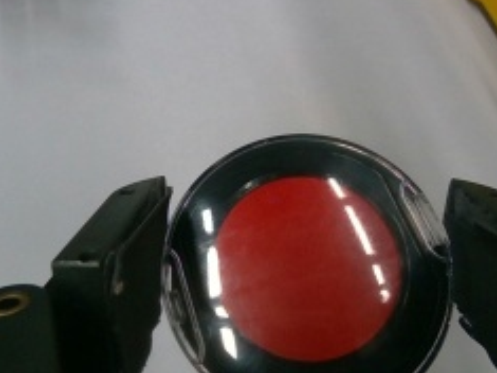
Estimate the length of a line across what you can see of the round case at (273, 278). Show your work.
Physical size: about 5.0 cm
Opposite edges: (163, 278), (449, 278)
Apparent size = 449 - 163 = 286 px
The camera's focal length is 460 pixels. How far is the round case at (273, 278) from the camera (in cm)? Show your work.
Distance from the camera = focal length * physical size / apparent size = 460 * 5.0 / 286 = 8.0 cm
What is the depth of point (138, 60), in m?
0.293
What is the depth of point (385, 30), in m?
0.312
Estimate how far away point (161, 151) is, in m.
0.268
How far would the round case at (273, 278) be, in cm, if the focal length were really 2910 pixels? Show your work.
Distance from the camera = focal length * physical size / apparent size = 2910 * 5.0 / 286 = 50.9 cm
